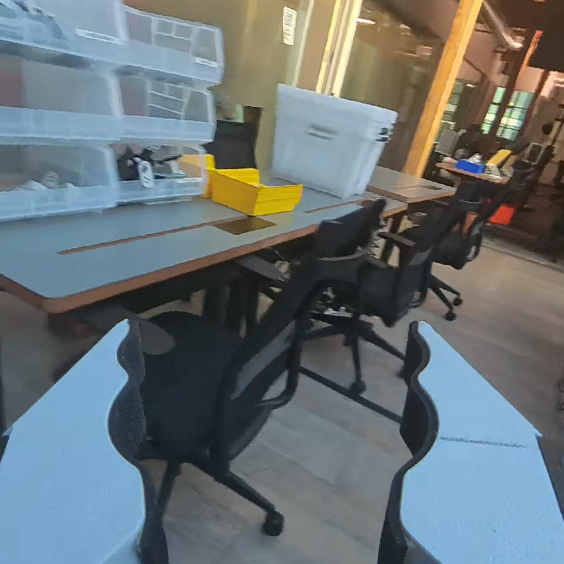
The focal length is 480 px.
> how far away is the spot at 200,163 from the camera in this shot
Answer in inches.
about 66.3 inches
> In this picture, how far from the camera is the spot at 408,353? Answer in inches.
about 5.0 inches
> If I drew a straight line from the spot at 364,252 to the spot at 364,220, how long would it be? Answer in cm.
about 8.7 centimeters
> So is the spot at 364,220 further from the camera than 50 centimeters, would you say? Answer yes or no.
yes
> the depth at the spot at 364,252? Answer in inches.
about 39.7 inches
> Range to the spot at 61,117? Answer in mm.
about 1141 millimeters
